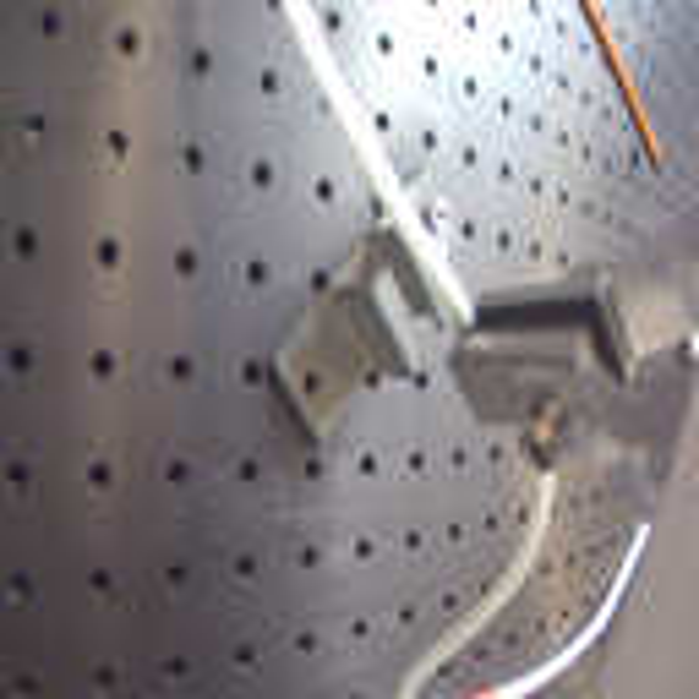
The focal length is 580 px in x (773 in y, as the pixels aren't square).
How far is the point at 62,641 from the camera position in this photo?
0.485ft

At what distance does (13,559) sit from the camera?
0.140 metres

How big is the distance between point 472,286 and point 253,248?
0.103 meters

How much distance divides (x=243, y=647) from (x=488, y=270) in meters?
0.157

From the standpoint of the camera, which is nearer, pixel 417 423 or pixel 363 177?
pixel 363 177

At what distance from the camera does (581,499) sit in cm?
30.6

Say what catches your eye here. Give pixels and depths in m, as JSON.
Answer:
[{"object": "fixture", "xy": [357, 330], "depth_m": 0.195}]

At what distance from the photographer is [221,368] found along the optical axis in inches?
6.99

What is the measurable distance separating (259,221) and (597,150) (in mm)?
221

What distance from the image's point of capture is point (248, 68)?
17.9cm

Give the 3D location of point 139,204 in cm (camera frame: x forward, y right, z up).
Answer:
(16.0, -6.4, 3.3)

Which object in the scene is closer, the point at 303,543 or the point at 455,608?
the point at 303,543

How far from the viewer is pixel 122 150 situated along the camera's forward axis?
0.163m

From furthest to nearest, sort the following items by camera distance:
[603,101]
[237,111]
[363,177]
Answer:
[603,101], [363,177], [237,111]

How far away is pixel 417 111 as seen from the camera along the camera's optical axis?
22.3 centimetres

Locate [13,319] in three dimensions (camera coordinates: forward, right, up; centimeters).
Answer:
(13.9, -9.4, 0.7)

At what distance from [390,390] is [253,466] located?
0.193ft

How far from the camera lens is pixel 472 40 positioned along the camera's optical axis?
9.52 inches
